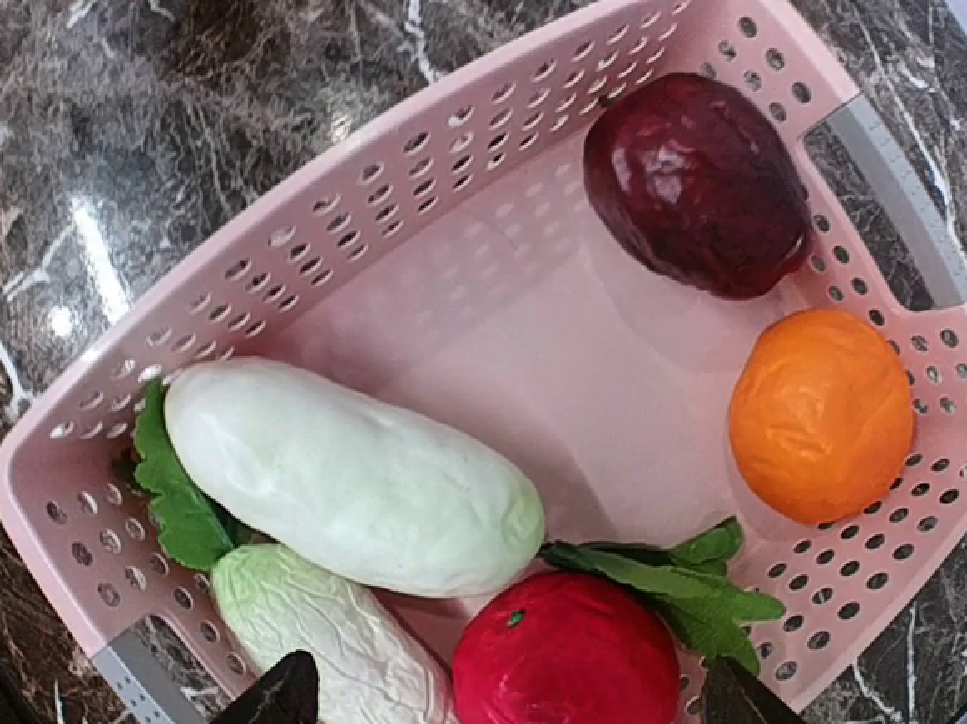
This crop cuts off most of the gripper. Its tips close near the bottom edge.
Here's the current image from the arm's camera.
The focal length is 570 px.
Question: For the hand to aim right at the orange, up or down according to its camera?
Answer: Direction: up.

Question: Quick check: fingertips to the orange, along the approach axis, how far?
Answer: 96 mm or so.

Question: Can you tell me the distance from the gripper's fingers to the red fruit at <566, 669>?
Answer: The fingertips are 65 mm from the red fruit at <566, 669>.

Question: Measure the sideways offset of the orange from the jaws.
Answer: Maybe 106 mm right.

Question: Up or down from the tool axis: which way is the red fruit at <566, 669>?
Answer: For pointing at the red fruit at <566, 669>, the required vertical shift in the gripper frame is down.

